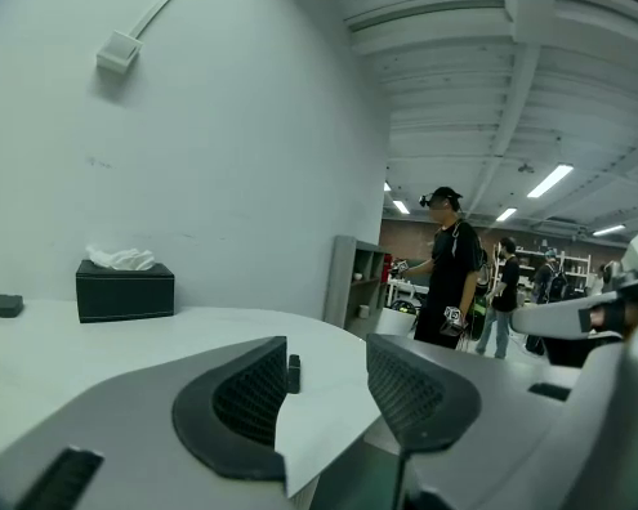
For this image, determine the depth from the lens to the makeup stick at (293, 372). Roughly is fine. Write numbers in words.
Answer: twenty-six centimetres
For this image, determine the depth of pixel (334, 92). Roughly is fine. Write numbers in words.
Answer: eighty-nine centimetres
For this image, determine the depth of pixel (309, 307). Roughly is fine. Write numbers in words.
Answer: one hundred two centimetres
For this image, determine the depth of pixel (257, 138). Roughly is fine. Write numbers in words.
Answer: sixty centimetres
